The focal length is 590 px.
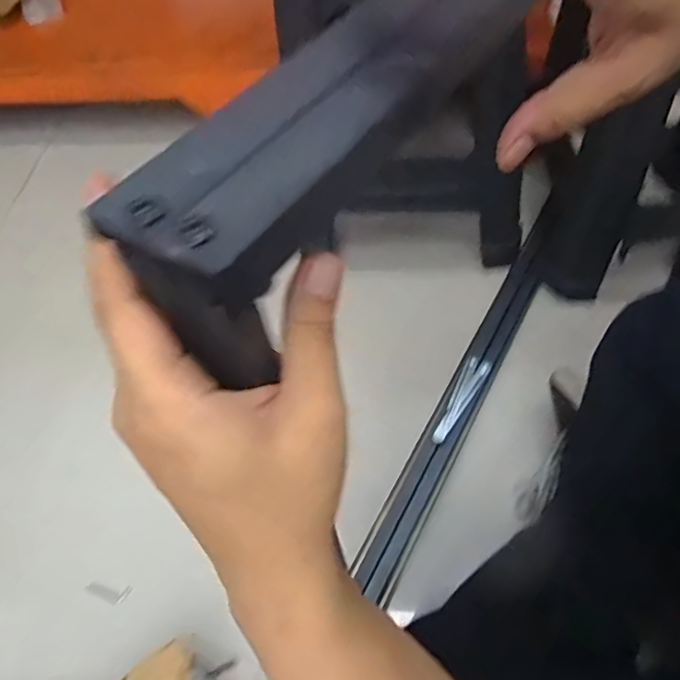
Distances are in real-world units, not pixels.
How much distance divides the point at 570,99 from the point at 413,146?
626 millimetres

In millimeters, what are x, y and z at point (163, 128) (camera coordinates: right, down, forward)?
(-357, -431, 1273)

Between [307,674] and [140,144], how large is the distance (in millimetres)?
1226

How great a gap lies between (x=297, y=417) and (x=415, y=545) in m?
0.54

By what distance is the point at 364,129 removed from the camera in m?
0.21

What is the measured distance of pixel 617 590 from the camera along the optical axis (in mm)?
518

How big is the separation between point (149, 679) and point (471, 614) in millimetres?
325

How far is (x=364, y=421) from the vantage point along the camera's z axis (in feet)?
2.48

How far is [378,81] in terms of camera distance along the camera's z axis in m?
0.23

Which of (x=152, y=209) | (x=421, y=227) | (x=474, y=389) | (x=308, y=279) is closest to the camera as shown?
(x=152, y=209)

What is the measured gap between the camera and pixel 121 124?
130.4 centimetres

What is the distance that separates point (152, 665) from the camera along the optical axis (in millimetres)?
595

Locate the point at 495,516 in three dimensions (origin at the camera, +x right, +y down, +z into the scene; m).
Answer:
(0.198, 0.225, 0.726)

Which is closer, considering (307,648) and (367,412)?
(307,648)

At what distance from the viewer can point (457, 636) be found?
1.698 ft

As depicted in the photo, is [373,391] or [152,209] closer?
[152,209]

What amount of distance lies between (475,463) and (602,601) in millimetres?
260

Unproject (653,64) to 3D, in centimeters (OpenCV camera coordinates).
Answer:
(12.2, -10.7, 22.5)

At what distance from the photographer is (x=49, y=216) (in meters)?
1.22

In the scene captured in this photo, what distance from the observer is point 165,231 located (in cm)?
17.7

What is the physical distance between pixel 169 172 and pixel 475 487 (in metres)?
0.64

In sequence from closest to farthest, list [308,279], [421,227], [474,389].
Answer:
[308,279] < [474,389] < [421,227]

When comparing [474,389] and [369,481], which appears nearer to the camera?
[369,481]
